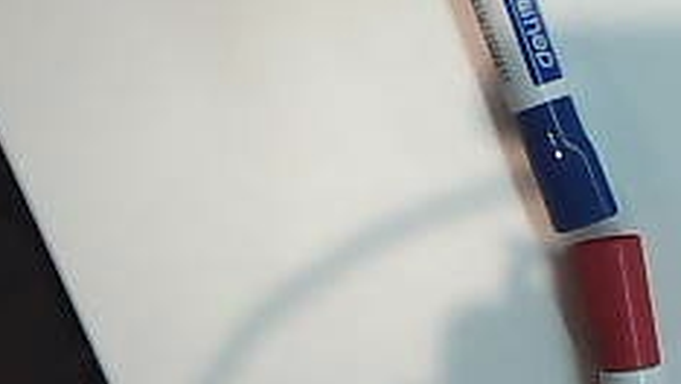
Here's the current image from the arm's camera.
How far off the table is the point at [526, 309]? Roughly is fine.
0 cm
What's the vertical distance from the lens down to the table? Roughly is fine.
34 cm
